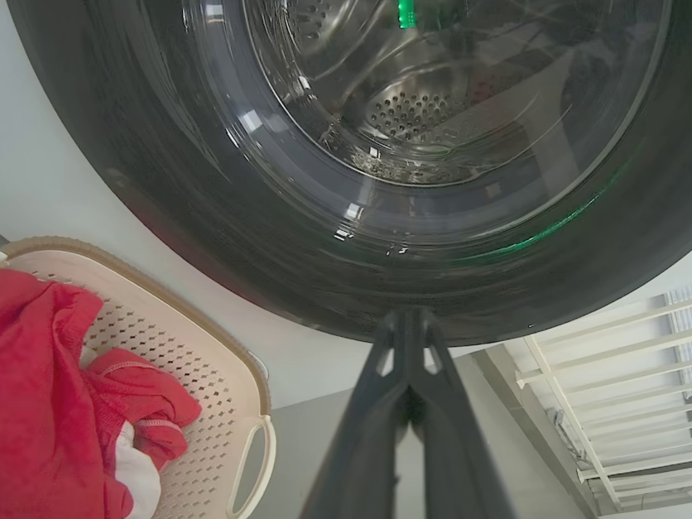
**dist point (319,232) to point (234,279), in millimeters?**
83

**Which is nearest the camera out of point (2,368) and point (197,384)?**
point (2,368)

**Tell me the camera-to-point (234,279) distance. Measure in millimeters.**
365

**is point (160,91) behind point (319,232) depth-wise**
no

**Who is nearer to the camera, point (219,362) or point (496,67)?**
point (496,67)

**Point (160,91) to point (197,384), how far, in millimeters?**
337

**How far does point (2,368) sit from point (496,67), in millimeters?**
423

